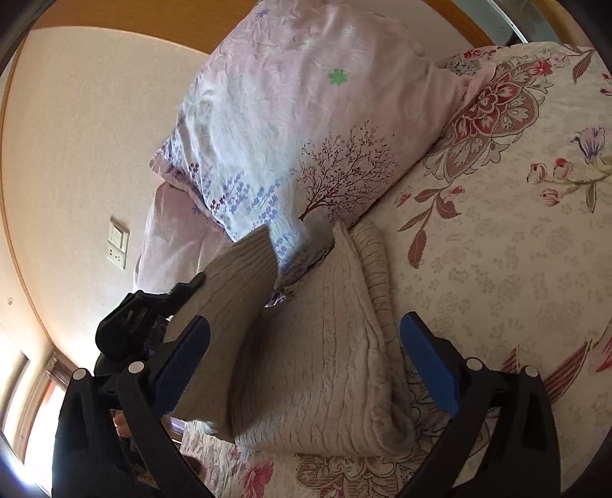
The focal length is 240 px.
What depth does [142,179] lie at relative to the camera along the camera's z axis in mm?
449

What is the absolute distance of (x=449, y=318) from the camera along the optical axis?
108 mm

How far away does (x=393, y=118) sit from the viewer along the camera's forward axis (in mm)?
198

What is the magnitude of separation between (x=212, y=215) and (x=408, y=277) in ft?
1.12

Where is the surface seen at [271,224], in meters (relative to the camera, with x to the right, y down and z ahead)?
(-0.046, -0.032, 0.312)

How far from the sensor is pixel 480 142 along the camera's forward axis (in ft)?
0.48

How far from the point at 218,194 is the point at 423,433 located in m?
0.38

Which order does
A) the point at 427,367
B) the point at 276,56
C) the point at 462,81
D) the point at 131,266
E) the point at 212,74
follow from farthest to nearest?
the point at 131,266, the point at 212,74, the point at 276,56, the point at 462,81, the point at 427,367

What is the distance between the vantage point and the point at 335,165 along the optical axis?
0.24m

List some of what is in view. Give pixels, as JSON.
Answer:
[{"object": "bedspread", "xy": [516, 249]}]

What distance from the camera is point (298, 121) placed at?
23.7cm

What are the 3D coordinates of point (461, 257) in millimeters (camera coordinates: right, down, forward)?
(95, 5, 121)

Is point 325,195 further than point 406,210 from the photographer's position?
Yes

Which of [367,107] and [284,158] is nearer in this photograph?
[367,107]

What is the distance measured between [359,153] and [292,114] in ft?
0.29

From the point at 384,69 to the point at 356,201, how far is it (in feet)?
0.52

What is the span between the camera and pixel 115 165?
1.411ft

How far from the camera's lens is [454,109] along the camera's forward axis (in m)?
0.18
